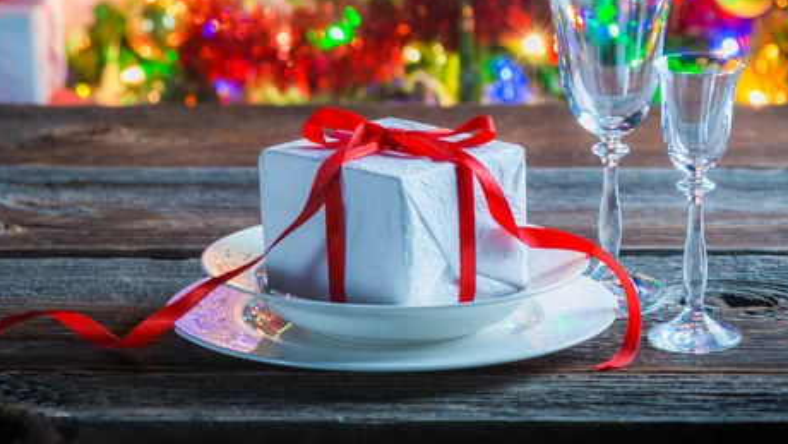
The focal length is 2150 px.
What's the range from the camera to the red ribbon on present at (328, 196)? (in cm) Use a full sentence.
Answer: The red ribbon on present at (328, 196) sits 127.6cm from the camera.
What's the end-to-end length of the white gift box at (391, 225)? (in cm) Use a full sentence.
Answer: The real-world length of the white gift box at (391, 225) comes to approximately 15.5cm.
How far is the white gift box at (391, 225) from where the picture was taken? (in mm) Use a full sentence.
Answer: The distance between the lens and the white gift box at (391, 225) is 1262mm.
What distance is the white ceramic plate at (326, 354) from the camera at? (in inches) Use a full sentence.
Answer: From the viewpoint of this photo, the white ceramic plate at (326, 354) is 50.7in away.
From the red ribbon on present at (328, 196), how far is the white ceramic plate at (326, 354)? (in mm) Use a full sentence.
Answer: The white ceramic plate at (326, 354) lies at a distance from the red ribbon on present at (328, 196) of about 95mm.
